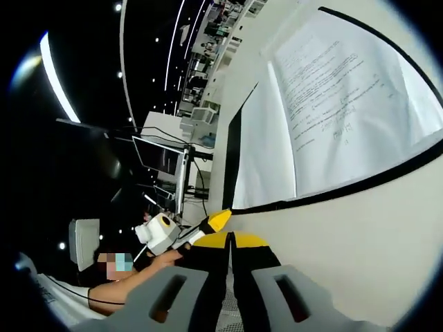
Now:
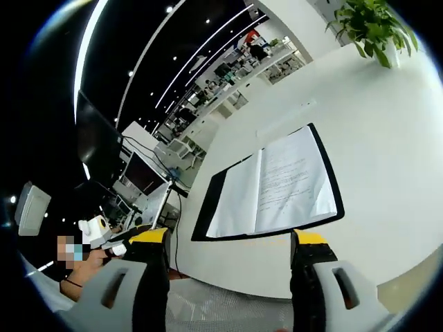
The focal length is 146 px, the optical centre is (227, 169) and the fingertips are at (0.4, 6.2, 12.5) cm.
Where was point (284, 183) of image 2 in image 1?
[324, 86]
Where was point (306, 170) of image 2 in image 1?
[353, 52]
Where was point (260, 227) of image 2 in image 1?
[306, 186]
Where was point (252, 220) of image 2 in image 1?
[288, 173]
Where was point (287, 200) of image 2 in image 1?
[345, 115]
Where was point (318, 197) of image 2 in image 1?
[409, 90]
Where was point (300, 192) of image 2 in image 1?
[364, 91]
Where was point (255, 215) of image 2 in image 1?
[292, 161]
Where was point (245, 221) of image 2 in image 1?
[277, 176]
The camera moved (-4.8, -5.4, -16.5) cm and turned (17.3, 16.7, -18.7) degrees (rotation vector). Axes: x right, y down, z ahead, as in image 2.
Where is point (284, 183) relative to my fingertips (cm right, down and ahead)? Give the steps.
Same point in image 1: (324, 86)
Lens distortion: too large to triangulate
Depth ≈ 33.6 cm
Right of the camera ≈ 13.8 cm
Down from the camera ≈ 3.5 cm
Offset = (right, down, depth) − fingertips = (13.8, 3.5, 33.6) − (0.4, 6.2, 12.5) = (13.4, -2.7, 21.1) cm
Would closing now pinch that exact spot? no
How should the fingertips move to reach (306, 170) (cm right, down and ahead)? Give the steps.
Same point in image 1: (353, 52)
Lens distortion: too large to triangulate
Depth ≈ 30.6 cm
Right of the camera ≈ 18.6 cm
Down from the camera ≈ 0.3 cm
Offset = (right, down, depth) − fingertips = (18.6, 0.3, 30.6) − (0.4, 6.2, 12.5) = (18.2, -5.9, 18.1) cm
Would closing now pinch that exact spot? no
